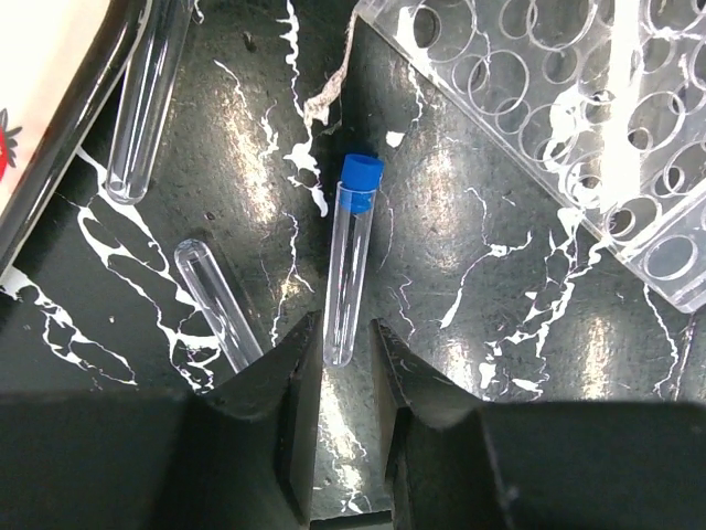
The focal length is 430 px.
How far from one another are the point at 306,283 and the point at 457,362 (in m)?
0.075

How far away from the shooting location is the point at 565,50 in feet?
0.417

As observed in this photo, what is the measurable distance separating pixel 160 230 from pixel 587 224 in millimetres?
154

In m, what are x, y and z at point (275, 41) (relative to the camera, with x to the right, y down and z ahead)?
(-0.024, -0.067, 0.126)

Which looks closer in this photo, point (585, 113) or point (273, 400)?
point (273, 400)

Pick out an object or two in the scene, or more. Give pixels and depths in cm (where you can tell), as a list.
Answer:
- clear tube rack (563, 122)
- black marbled table (474, 275): 16.5 cm

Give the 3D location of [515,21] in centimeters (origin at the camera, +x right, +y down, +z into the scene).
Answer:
(4.6, -7.1, 12.3)

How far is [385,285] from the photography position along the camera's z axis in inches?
6.55

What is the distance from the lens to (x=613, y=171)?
0.476 ft

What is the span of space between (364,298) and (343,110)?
0.231 feet

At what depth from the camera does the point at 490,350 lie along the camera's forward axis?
182mm

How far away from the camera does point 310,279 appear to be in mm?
165

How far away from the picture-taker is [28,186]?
0.442 ft

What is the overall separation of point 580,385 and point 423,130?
0.137 meters

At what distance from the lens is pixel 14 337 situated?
175mm

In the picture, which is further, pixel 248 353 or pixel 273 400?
pixel 248 353

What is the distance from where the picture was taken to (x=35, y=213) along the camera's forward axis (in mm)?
139

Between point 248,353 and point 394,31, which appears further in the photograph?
point 248,353
